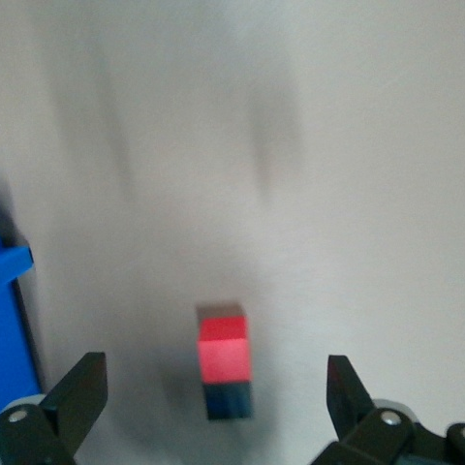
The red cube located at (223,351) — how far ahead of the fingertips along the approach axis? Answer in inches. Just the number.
3.4
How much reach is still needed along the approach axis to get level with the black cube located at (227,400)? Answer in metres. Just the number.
0.093
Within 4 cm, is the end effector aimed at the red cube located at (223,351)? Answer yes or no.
yes
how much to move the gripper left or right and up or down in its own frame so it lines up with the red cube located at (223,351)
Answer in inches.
left 0.1; down 0.9
